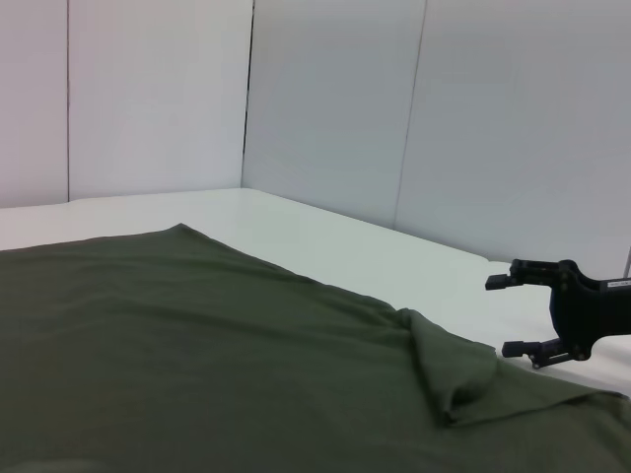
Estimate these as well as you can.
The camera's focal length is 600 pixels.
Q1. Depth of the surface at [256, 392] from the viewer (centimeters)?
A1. I'd estimate 46.9 cm.

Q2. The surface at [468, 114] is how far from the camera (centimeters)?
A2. Roughly 94.6 cm.

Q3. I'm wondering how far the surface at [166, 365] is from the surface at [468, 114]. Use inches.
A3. It's about 25.7 in.

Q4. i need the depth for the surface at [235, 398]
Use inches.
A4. The camera is 18.0 in from the surface at [235, 398].

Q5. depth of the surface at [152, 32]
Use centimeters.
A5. Approximately 102.3 cm.

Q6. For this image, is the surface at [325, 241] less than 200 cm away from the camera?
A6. yes

